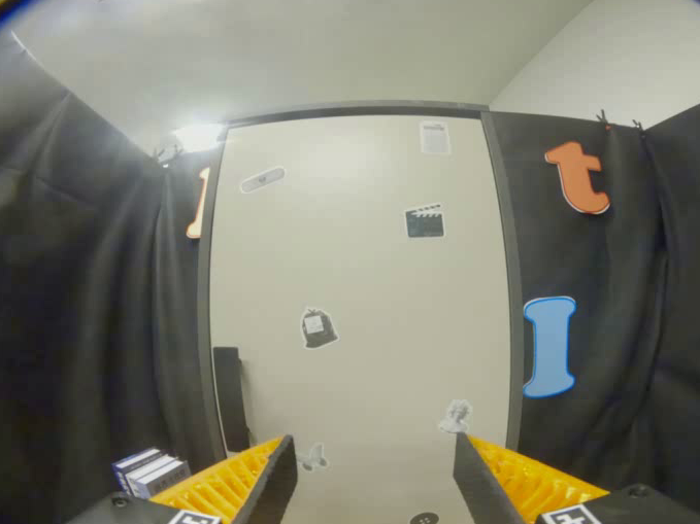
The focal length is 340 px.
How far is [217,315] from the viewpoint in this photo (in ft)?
1.251

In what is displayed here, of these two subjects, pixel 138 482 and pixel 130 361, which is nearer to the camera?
pixel 138 482

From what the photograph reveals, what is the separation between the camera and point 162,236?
3.631 ft

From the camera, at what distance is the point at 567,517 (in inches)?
1.90

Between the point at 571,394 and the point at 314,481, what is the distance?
668 millimetres

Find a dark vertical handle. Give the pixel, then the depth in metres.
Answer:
(229, 397), 0.333 metres

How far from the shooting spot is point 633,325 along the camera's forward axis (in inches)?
23.21

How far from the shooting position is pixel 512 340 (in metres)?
0.338

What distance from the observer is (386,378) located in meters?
0.344

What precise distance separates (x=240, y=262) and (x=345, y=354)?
176 millimetres

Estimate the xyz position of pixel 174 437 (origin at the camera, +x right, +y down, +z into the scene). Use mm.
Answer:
(-615, 640, 879)

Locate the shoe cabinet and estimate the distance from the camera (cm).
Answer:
(359, 334), 35.8 cm

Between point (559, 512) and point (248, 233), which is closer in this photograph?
point (559, 512)

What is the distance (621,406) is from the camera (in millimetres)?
550

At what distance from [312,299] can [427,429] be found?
21.5cm

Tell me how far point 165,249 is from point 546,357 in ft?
4.042

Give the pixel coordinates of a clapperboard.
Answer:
(424, 221)

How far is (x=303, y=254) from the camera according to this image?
38.5 centimetres

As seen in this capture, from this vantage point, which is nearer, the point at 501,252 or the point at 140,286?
the point at 501,252

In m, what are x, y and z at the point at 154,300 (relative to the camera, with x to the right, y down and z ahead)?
(-0.684, 0.126, 1.029)
